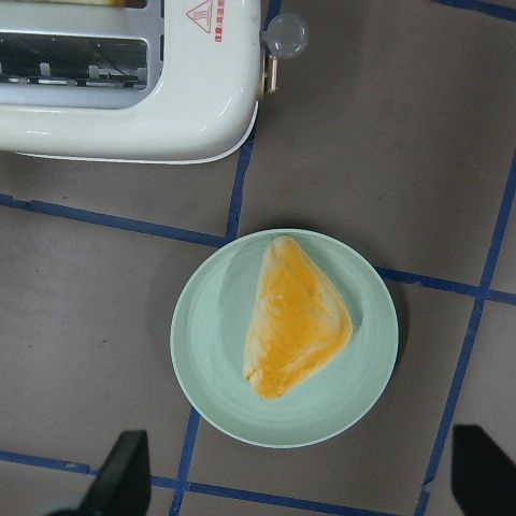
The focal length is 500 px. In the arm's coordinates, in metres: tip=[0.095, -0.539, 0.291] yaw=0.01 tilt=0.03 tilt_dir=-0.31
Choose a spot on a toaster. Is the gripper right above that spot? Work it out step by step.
Toaster: pixel (84, 96)
Going straight down, the gripper lands at: (266, 298)
Error right in the picture ~ -0.102 m
Error up in the picture ~ 0.136 m
Picture right, in the arm's axes = (cos(yaw), sin(yaw)) = (cos(0.01), sin(0.01)) = (1.000, 0.010)
Picture up, in the arm's axes = (-sin(yaw), cos(yaw)) = (-0.010, 1.000)
Move = error right * picture right + error up * picture up = -0.102 * (1.000, 0.010) + 0.136 * (-0.010, 1.000) = (-0.103, 0.135) m
New position = tip + move = (0.095, -0.539) + (-0.103, 0.135) = (-0.008, -0.404) m
Length of the move = sqrt((-0.103)**2 + 0.135**2) = 0.170 m
Lined up (within 0.02 m)? 0.170 >= 0.02, so no
